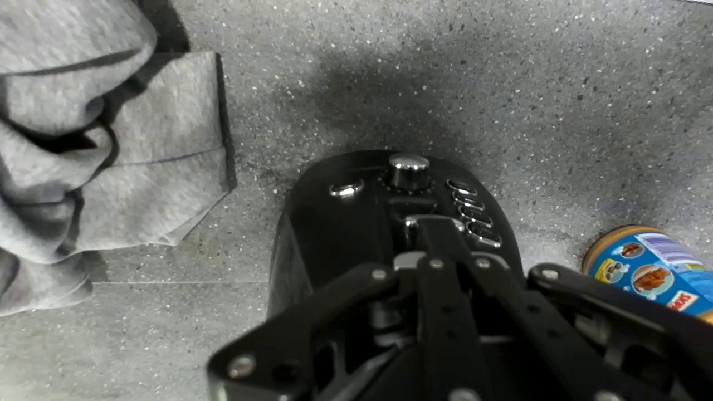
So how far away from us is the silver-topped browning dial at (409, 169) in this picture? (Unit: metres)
0.229 metres
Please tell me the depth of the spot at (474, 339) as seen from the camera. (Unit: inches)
3.4 inches
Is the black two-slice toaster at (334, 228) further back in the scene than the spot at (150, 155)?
no
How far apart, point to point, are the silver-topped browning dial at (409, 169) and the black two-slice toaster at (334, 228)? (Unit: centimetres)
5.4 centimetres
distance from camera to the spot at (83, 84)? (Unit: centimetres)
20.6 centimetres
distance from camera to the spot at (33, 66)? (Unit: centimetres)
18.2 centimetres
